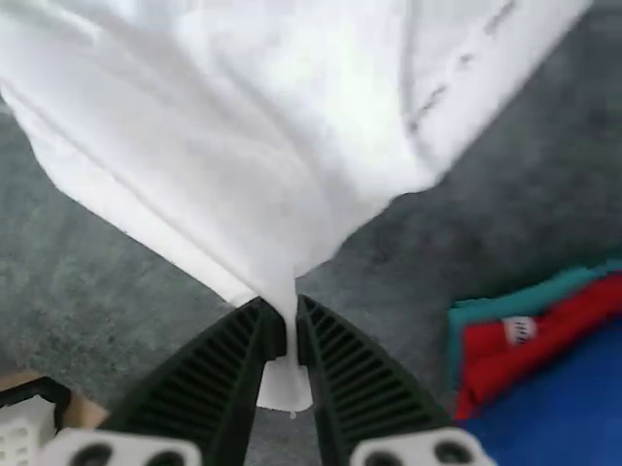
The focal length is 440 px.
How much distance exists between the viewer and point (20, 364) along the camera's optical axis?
19.7cm

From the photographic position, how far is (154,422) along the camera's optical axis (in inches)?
3.13

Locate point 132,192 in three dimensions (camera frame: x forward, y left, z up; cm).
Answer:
(15.8, 6.7, 1.5)

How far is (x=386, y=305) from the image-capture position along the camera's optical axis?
201 millimetres

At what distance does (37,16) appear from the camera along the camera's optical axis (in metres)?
0.142

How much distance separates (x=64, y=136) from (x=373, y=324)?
14.6cm

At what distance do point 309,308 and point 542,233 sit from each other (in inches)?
4.84

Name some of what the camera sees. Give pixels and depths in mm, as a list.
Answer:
- teal shirt (491, 307): 191 mm
- red shirt (545, 349): 169 mm
- blue shirt (573, 417): 156 mm

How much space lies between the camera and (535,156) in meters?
0.181

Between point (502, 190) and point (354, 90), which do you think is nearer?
point (354, 90)

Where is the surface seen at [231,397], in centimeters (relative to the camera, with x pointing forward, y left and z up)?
(9.0, 1.8, -3.4)

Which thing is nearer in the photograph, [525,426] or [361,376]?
[361,376]

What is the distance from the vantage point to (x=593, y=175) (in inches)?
7.33

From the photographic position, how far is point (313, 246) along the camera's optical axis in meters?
0.175

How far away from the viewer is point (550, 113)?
6.88 inches

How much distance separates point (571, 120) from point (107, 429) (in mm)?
188

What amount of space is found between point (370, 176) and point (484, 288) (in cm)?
8.2

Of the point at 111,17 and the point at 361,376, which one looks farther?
the point at 111,17
